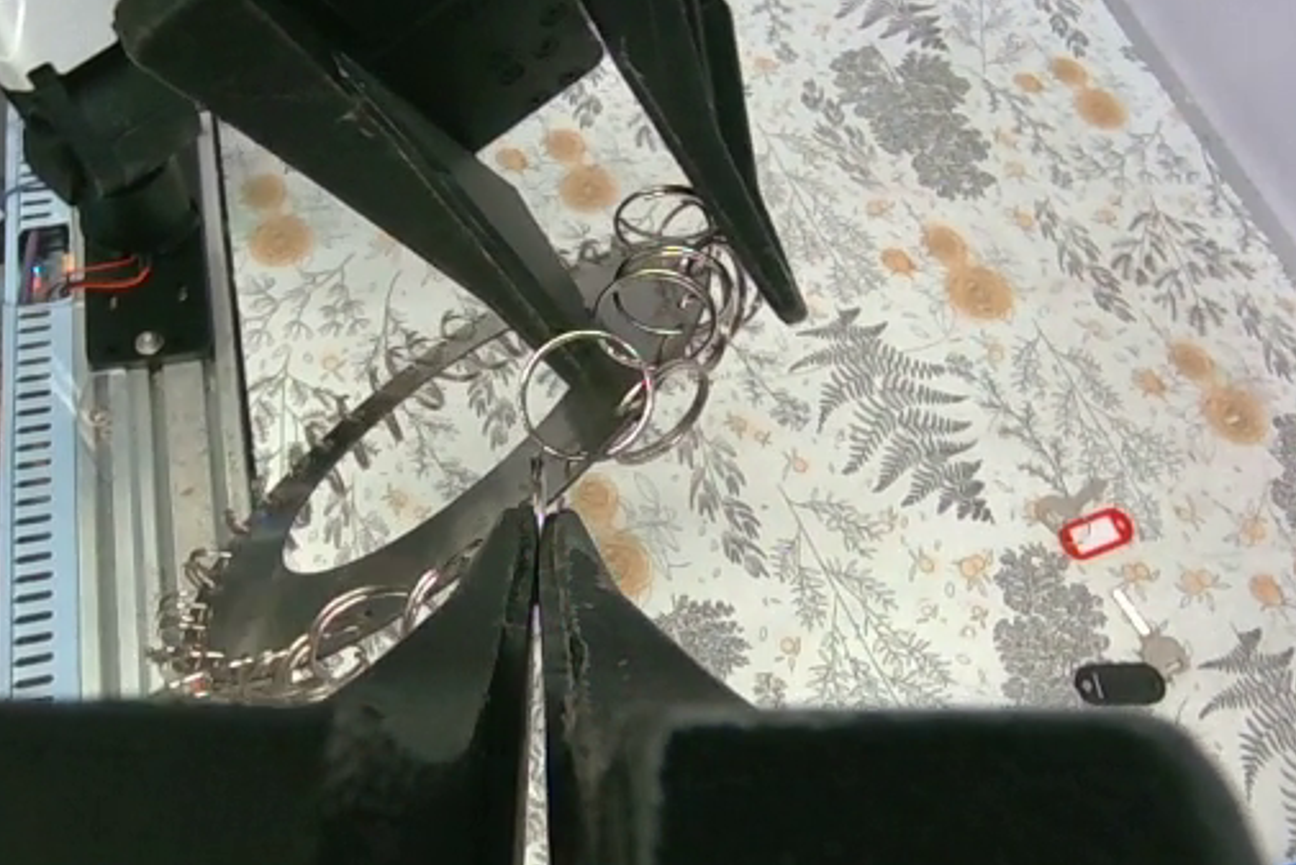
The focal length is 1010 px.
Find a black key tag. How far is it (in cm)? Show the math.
Location: (1099, 684)
Opposite edges: (1076, 684), (1163, 684)
Size in pixels = 1163 - 1076 = 87 px
Real size ≈ 4.8 cm
Distance = focal length * real size / size in pixels = 1010 * 4.8 / 87 = 55.7 cm
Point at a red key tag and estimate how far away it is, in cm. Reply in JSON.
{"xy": [1099, 532], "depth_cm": 57.6}
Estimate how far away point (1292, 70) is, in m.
0.698
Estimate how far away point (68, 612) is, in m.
0.507
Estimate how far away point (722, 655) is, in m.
0.525
